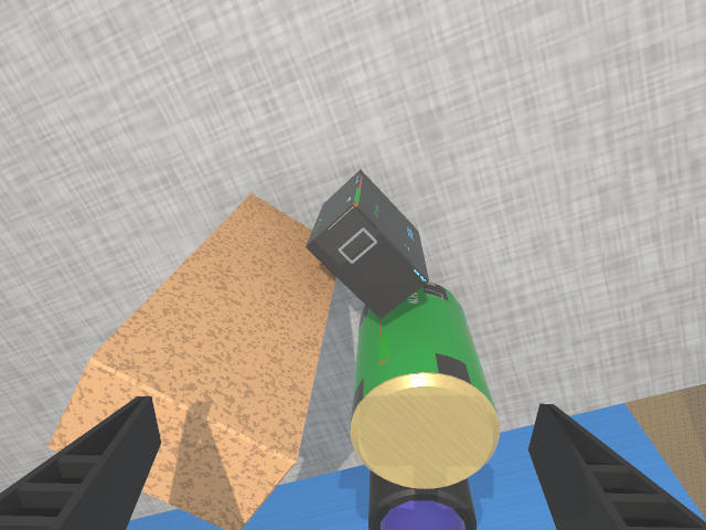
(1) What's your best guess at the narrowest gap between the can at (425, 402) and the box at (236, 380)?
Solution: 3.5 cm
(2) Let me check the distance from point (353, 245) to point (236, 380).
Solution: 9.2 cm
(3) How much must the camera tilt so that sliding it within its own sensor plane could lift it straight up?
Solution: 66°
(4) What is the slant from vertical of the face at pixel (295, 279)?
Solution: 0°
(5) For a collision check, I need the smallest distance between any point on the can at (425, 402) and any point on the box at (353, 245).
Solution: 1.5 cm
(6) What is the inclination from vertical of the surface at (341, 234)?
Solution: 90°
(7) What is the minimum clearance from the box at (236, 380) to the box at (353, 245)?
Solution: 1.2 cm
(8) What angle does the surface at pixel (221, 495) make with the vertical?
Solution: 90°
